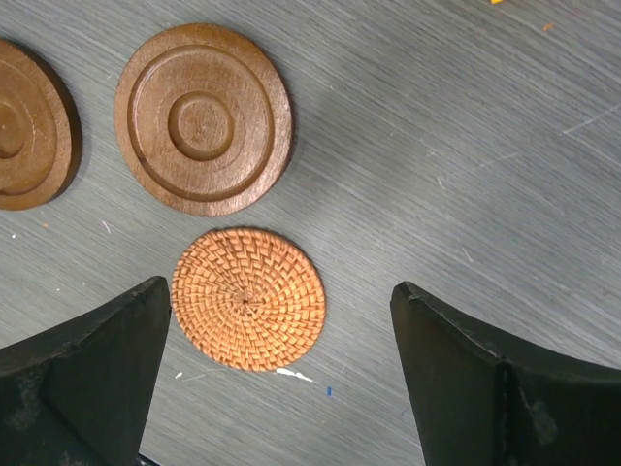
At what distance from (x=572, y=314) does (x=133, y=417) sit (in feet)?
0.853

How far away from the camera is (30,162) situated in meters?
0.265

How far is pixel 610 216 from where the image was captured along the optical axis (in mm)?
244

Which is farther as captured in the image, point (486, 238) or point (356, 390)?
point (356, 390)

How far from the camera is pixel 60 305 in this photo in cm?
30.7

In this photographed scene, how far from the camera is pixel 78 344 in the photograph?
0.277ft

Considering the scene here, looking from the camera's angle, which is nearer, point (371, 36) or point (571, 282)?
point (371, 36)

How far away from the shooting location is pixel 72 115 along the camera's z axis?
25.5 centimetres

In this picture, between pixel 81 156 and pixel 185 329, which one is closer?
pixel 81 156

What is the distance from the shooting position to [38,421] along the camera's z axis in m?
0.069

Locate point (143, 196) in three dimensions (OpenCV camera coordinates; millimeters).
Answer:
(-111, -24, 272)

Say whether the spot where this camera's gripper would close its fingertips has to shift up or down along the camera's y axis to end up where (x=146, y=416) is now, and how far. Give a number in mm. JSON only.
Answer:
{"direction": "down", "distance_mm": 35}

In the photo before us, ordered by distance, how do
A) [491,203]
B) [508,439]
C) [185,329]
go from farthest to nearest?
[185,329]
[491,203]
[508,439]

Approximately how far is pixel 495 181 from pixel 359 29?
0.114m

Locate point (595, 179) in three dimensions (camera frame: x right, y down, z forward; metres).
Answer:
(0.157, -0.030, 0.239)

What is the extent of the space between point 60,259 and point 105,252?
0.038 metres

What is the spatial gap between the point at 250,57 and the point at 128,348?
0.177 m

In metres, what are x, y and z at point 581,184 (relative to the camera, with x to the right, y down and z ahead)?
(0.151, -0.027, 0.241)

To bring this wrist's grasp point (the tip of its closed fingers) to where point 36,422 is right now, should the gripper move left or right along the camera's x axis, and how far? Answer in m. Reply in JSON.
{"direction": "left", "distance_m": 0.036}

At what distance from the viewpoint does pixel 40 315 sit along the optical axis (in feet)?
1.025

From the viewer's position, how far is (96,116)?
0.847ft

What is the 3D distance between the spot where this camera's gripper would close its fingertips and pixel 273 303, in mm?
135

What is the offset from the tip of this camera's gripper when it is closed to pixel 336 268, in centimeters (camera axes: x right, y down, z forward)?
(2.7, 0.3, 12.4)

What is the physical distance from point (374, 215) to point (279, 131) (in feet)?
0.248

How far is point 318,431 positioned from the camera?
1.040ft

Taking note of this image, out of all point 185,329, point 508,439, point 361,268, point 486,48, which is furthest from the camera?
point 185,329

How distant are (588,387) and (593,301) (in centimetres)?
24.8
